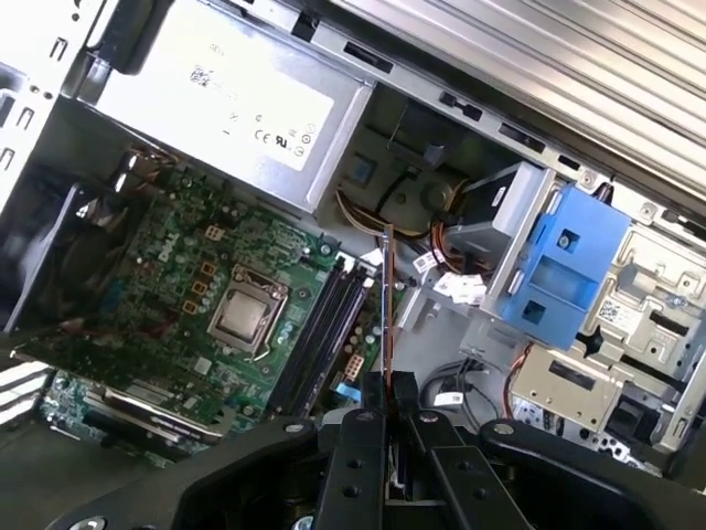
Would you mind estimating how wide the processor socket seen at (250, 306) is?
49mm
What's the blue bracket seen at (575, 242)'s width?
44mm
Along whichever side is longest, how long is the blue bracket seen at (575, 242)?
81mm
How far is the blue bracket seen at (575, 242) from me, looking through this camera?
238mm
